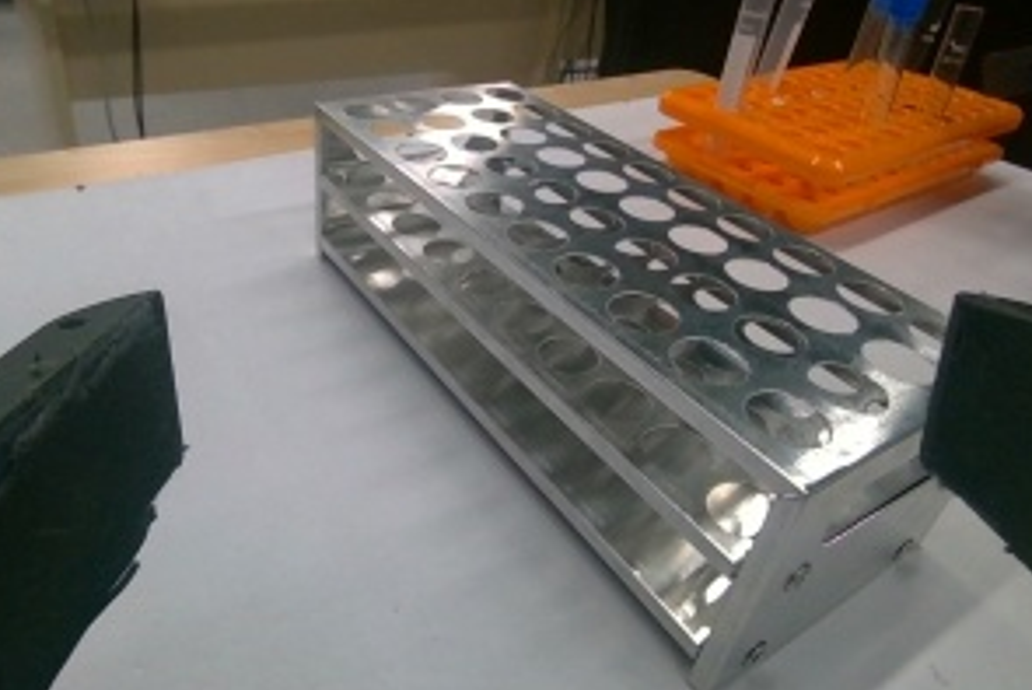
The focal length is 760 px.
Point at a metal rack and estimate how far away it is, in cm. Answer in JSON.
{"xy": [687, 366], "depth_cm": 18.3}
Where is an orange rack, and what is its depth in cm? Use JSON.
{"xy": [809, 159], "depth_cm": 39.7}
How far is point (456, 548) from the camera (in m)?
0.224
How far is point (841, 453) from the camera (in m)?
0.164
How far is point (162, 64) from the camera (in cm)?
149.9
